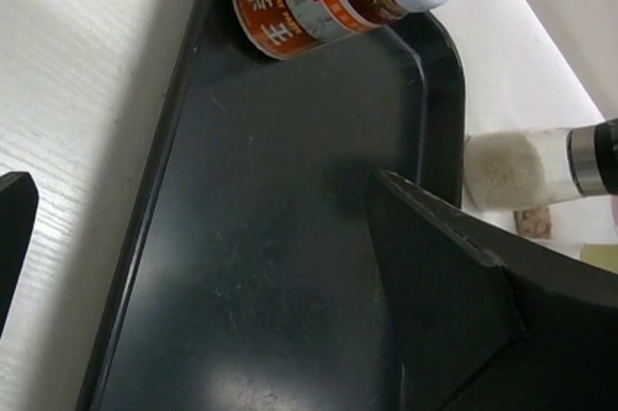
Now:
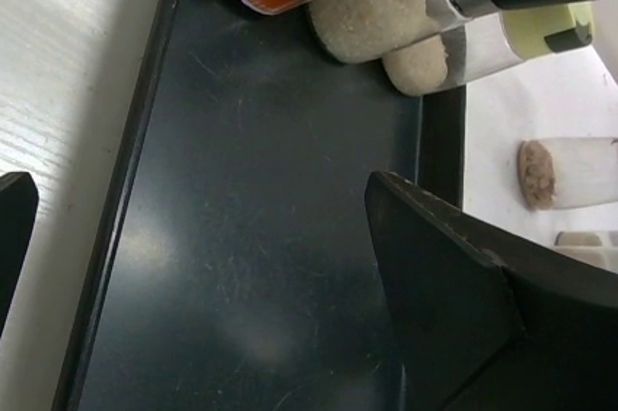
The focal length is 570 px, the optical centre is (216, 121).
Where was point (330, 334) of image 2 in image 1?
[330, 364]
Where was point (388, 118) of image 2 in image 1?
[390, 159]
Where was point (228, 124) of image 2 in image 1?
[239, 159]
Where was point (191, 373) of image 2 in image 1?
[199, 394]
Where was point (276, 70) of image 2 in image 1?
[285, 111]
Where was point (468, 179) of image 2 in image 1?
hidden
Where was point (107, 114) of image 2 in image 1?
[130, 146]
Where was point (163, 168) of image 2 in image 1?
[180, 198]
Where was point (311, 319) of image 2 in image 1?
[313, 349]
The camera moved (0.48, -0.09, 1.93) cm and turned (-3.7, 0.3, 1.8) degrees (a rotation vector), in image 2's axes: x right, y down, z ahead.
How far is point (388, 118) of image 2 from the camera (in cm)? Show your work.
Same point in image 1: (390, 159)
Lens distortion: small
Corrected for the turn = (390, 159) rotated by (3.7, -0.3, -1.8) degrees = (387, 117)
Shift in x = 387 - 388 = -1 px, too small to triangulate
Depth ≈ 35.4 cm
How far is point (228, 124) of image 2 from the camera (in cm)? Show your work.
Same point in image 1: (239, 159)
Lens distortion: small
Corrected for the turn = (239, 159) rotated by (3.7, -0.3, -1.8) degrees = (237, 121)
Shift in x = 237 - 228 = 9 px, too small to triangulate
Depth ≈ 25.9 cm
